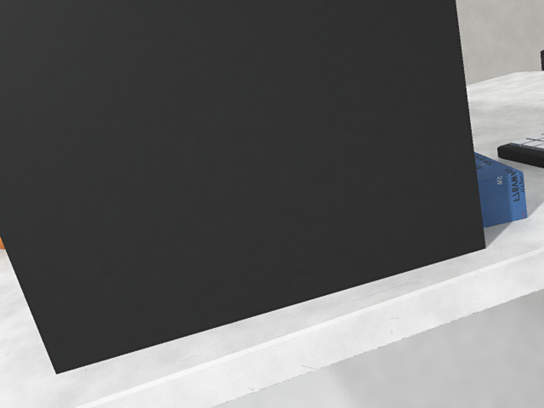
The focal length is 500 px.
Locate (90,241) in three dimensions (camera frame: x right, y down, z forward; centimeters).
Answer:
(-11.0, 2.3, 30.5)

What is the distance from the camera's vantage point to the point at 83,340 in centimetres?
32.0

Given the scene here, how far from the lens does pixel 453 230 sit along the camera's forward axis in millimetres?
344

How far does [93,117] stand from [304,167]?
12.9cm

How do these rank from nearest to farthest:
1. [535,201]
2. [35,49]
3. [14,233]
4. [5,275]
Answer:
[35,49], [14,233], [535,201], [5,275]

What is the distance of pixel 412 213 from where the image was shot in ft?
1.102

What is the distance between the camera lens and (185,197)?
0.308 meters

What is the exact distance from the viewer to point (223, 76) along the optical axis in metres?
0.295

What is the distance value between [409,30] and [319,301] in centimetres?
18.1

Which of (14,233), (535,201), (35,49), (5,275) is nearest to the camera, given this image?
(35,49)

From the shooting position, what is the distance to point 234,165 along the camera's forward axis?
30.8 cm

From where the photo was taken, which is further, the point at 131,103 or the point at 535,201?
the point at 535,201

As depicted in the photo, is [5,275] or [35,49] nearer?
[35,49]

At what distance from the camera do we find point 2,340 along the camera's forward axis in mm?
392

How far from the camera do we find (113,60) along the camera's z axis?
28.3cm

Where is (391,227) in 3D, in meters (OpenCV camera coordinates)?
(0.080, 0.016, 0.336)

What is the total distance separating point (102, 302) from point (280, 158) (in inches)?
5.64

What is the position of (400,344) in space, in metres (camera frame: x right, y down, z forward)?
(0.471, 0.514, 1.835)

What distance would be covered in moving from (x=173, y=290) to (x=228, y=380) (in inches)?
2.59

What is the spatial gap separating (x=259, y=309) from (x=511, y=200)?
207mm

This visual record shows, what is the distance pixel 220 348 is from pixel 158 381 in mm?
40

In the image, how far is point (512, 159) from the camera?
52.4cm
